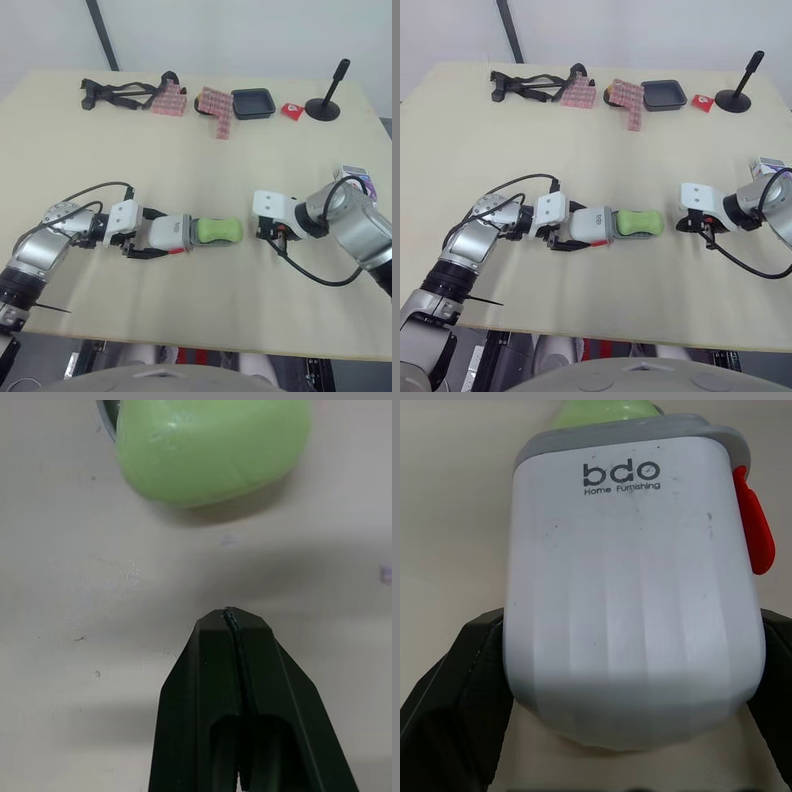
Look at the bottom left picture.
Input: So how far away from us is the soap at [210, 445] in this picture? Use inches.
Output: The soap at [210, 445] sits about 2.9in away.
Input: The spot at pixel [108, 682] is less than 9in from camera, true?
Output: yes
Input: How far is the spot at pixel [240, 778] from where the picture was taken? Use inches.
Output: Its depth is about 2.4in.
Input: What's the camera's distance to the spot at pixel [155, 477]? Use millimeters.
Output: The camera is 81mm from the spot at pixel [155, 477].
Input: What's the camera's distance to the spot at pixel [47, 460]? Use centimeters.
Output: Its depth is about 10.9cm.
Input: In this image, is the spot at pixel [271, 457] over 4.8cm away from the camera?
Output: yes
